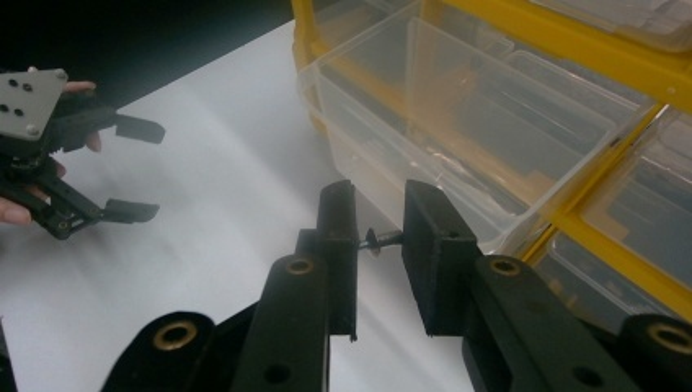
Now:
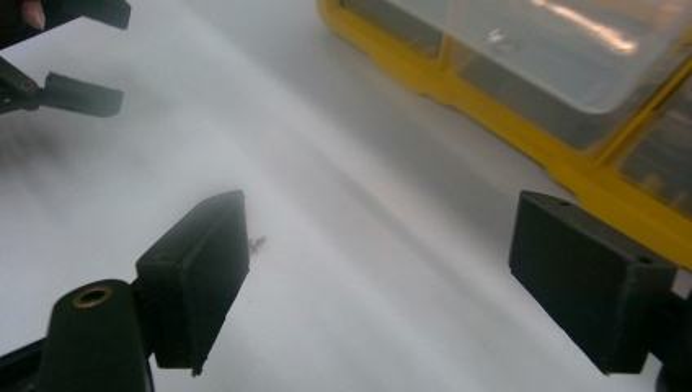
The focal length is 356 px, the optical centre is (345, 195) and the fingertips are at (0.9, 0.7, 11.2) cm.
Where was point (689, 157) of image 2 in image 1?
[570, 276]
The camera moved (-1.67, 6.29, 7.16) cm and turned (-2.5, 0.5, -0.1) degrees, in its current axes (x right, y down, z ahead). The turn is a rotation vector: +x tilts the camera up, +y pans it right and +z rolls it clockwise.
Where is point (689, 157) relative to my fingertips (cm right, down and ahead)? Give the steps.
In image 1: (570, 276)
Lens distortion: small
Corrected for the turn = (570, 276) rotated by (2.5, -0.5, 0.1) degrees = (564, 260)
Disparity in x = 564 - 689 = -125 px
Pixels from centre = 564 - 345 = 219 px
Depth = (focal length * move right - pixels from centre * move ahead) / disparity = (356 * (-1.67) - 219 * 7.16) / (-125) = (-594.52 - 1568.04) / (-125) = -2162.56 / (-125) = 17.3 cm
Right of the camera: about 16.9 cm
Down from the camera: about -1.9 cm
Offset = (right, down, depth) - fingertips = (16.9, -1.9, 17.3) - (0.9, 0.7, 11.2) = (16.0, -2.6, 6.1) cm
Between the fingers? no
